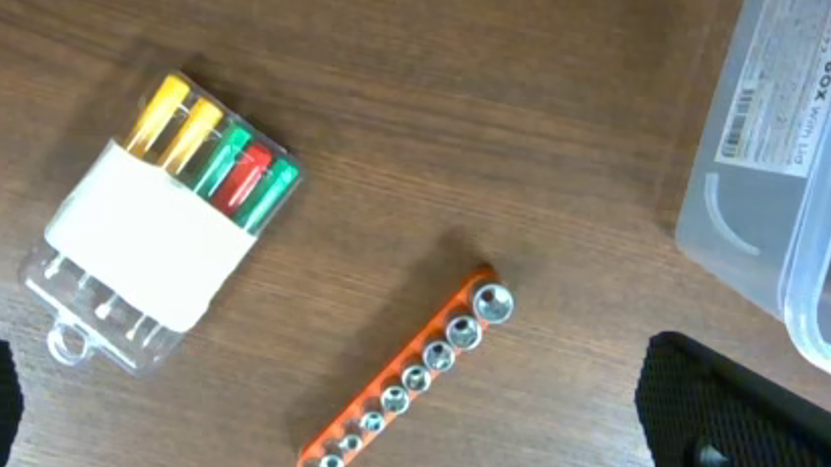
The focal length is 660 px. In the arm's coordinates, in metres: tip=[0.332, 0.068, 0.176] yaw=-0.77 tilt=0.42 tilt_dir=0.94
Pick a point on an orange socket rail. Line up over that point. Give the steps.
Orange socket rail: pixel (338, 443)
Where the gripper would land: (359, 200)
Error right in the image ≈ -0.008 m
Error up in the image ≈ -0.101 m
Image right, in the arm's axes = (cos(yaw), sin(yaw)) = (cos(-0.77), sin(-0.77)) = (0.718, -0.696)
Image up, in the arm's axes = (-sin(yaw), cos(yaw)) = (0.696, 0.718)
Move = error right · image right + error up · image up = -0.008 · (0.718, -0.696) + (-0.101) · (0.696, 0.718) = (-0.076, -0.067) m
Goal = tip + move = (0.332, 0.068) + (-0.076, -0.067) = (0.256, 0.001) m
Distance to move = √((-0.076)² + (-0.067)²) = 0.101 m
Lined up to begin with (within 0.02 m)? 0.101 ≥ 0.02, so no
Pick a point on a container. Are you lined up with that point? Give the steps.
Container: pixel (827, 221)
Where the gripper would land: (359, 200)
Error right in the image ≈ 0.129 m
Error up in the image ≈ 0.009 m (measured in the arm's xy plane; from this camera angle, the point appears below the landing spot)
Image right, in the arm's axes = (cos(yaw), sin(yaw)) = (cos(-0.77), sin(-0.77)) = (0.718, -0.696)
Image up, in the arm's axes = (-sin(yaw), cos(yaw)) = (0.696, 0.718)
Move = error right · image right + error up · image up = 0.129 · (0.718, -0.696) + 0.009 · (0.696, 0.718) = (0.099, -0.083) m
Goal = tip + move = (0.332, 0.068) + (0.099, -0.083) = (0.431, -0.015) m
Distance to move = √(0.099² + (-0.083)²) = 0.129 m
Lined up (within 0.02 m)? 0.129 ≥ 0.02, so no
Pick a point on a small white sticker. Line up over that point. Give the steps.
Small white sticker: pixel (813, 5)
Where the gripper would land: (359, 200)
Error right in the image ≈ 0.147 m
Error up in the image ≈ 0.073 m
Image right, in the arm's axes = (cos(yaw), sin(yaw)) = (cos(-0.77), sin(-0.77)) = (0.718, -0.696)
Image up, in the arm's axes = (-sin(yaw), cos(yaw)) = (0.696, 0.718)
Move = error right · image right + error up · image up = 0.147 · (0.718, -0.696) + 0.073 · (0.696, 0.718) = (0.156, -0.050) m
Goal = tip + move = (0.332, 0.068) + (0.156, -0.050) = (0.488, 0.018) m
Distance to move = √(0.156² + (-0.050)²) = 0.164 m
Lined up to begin with (within 0.02 m)? 0.164 ≥ 0.02, so no
